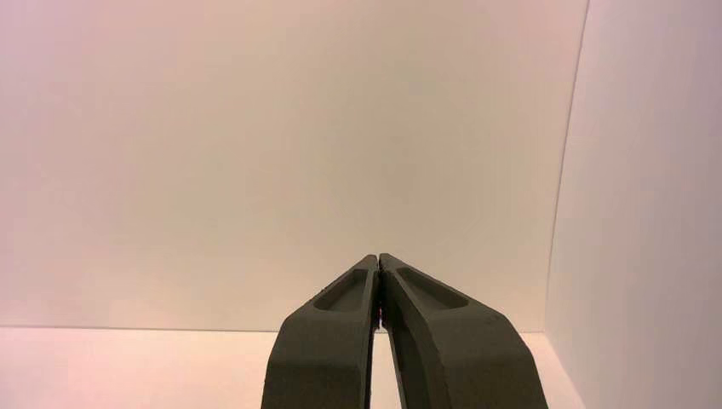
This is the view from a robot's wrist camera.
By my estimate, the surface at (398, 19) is 524 mm from the camera.
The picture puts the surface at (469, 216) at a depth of 597 mm.
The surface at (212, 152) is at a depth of 593 mm.
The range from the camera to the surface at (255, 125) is 575 mm.
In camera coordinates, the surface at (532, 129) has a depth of 558 mm.
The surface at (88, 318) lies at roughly 719 mm from the camera.
